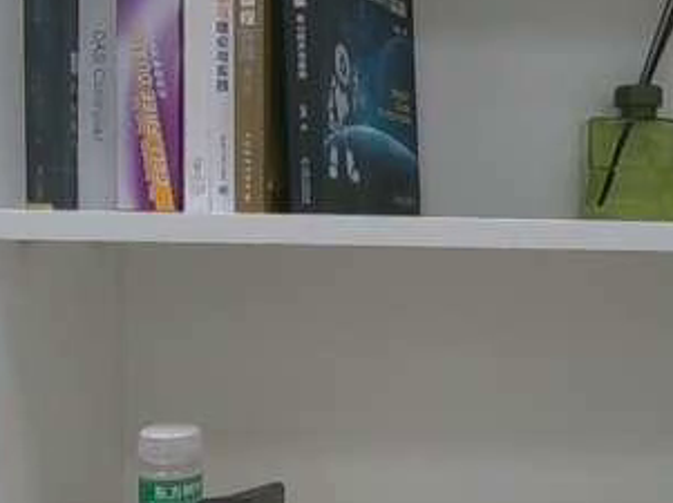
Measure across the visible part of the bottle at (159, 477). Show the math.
True size ≈ 3.9 cm
Opposite edges: (137, 477), (200, 477)
Apparent size = 200 - 137 = 63 px
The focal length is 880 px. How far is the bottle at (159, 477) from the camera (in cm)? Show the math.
Depth = focal length · true size / apparent size = 880 · 3.9 / 63 = 54.5 cm
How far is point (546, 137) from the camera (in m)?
0.763
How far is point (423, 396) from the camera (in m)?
0.780
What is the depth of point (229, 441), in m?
0.776
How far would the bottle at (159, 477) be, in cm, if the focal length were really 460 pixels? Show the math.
Depth = focal length · true size / apparent size = 460 · 3.9 / 63 = 28.5 cm
